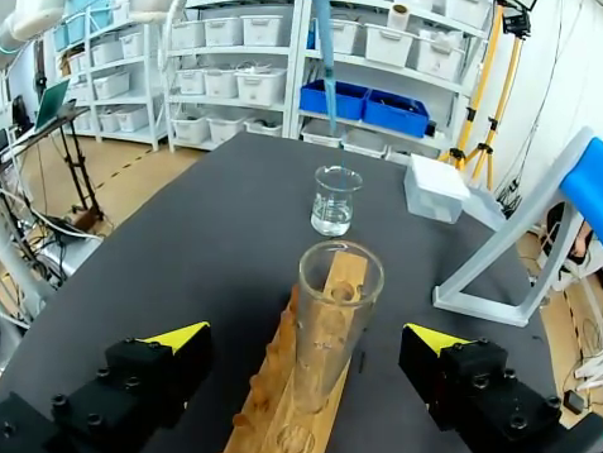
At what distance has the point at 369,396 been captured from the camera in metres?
0.210

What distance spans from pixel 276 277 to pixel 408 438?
0.774ft

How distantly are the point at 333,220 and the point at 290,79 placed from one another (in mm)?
1583

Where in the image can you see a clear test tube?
[326, 318]

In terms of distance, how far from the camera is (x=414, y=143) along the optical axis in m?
1.919

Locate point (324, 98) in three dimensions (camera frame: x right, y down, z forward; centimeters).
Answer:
(14.0, -81.8, 155.9)

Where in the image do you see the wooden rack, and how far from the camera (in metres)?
(300, 446), 0.163 metres

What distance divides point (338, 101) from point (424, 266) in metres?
1.466

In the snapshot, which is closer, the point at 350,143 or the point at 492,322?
the point at 492,322

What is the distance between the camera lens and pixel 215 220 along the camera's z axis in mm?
390

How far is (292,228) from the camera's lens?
392 mm

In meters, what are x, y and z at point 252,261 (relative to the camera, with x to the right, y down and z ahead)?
(-0.063, 0.044, 0.336)

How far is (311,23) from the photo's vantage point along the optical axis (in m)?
1.401

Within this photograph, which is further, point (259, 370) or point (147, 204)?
point (147, 204)

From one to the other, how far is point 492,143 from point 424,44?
116.3cm

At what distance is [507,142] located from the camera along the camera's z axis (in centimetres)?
172.1

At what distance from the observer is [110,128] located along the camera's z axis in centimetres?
238.4

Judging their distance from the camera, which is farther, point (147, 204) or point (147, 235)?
point (147, 204)

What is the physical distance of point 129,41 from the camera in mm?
1610
